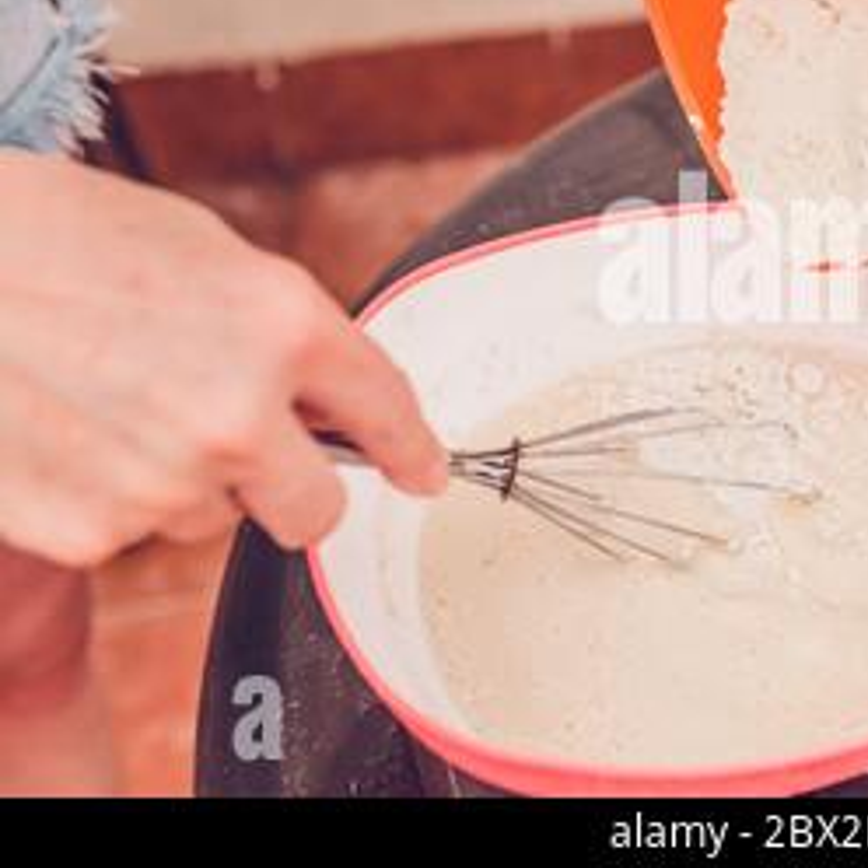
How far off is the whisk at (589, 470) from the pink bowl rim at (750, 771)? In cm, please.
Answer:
About 18.2 cm, straight-line.
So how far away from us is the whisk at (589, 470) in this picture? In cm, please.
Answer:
It's 91.6 cm away.
